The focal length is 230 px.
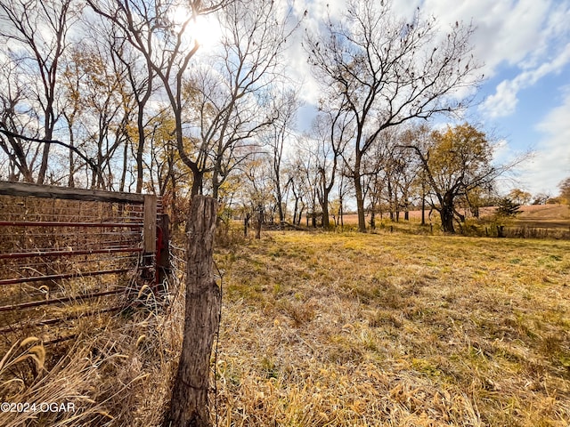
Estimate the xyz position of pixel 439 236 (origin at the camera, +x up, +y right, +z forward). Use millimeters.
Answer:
(-1468, 9990, 14953)

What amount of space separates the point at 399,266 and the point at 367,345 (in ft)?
14.3

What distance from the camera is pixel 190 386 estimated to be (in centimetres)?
158

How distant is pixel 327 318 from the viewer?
11.8 ft

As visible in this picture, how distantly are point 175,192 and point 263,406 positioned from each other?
40.1ft

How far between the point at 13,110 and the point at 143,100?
8.06 metres

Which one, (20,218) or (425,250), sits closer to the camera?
(20,218)

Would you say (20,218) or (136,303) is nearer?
(136,303)

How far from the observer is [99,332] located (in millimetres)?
2008

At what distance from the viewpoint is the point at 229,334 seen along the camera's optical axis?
3.02m

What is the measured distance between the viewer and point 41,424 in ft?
4.21

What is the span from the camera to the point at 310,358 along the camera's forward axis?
8.46ft

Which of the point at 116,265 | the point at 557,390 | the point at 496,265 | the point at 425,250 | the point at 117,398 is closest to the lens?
the point at 117,398

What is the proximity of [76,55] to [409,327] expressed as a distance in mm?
17193

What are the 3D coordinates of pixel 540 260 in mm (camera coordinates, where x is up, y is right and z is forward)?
(-1465, 7994, 7246)

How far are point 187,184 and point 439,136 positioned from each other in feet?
64.7

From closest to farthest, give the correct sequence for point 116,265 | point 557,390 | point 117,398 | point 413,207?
1. point 117,398
2. point 557,390
3. point 116,265
4. point 413,207

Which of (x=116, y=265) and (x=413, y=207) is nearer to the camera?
(x=116, y=265)

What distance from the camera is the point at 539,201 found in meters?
38.3

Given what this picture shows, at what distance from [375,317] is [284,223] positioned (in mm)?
21901

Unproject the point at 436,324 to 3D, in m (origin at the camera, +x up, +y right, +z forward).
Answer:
(-1.63, 2.24, 3.41)

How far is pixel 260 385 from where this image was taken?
208 cm

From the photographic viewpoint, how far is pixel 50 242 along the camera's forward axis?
169 inches
